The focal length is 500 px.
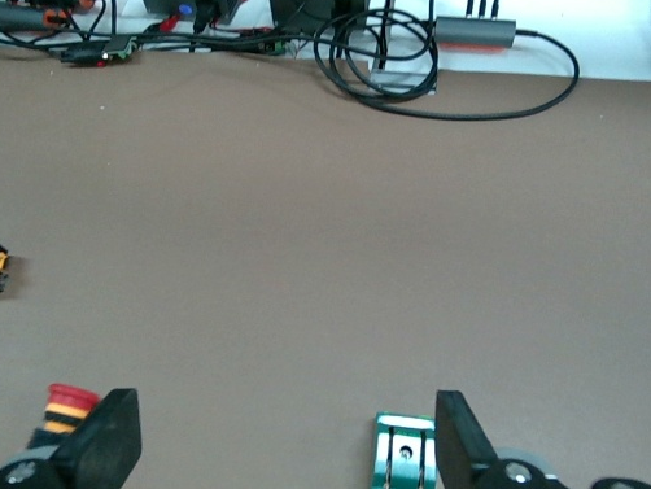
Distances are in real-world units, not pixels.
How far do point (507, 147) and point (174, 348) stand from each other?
38.1cm

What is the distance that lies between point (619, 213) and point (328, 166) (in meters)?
0.284

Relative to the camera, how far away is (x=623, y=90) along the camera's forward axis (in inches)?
21.66

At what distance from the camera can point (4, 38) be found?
2.190 feet

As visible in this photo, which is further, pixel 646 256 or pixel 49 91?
pixel 49 91

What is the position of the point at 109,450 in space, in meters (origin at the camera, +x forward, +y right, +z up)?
(0.132, -0.057, -0.054)

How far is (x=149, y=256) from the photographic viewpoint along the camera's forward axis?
18.83 inches

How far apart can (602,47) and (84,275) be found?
63.7cm

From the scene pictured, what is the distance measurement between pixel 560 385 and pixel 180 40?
0.567 m

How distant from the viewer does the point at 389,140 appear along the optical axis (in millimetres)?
533

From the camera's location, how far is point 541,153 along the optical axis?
51.2cm

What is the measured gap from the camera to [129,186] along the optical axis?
523 millimetres

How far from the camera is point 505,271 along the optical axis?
446 mm

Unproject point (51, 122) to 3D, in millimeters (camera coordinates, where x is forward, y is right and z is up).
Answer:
(580, -319, 142)

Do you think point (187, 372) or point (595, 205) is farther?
point (595, 205)

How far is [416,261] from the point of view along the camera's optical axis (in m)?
0.457

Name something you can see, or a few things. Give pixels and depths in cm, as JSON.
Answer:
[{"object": "load switch", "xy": [402, 477], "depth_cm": 32.5}]

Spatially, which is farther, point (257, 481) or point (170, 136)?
point (170, 136)
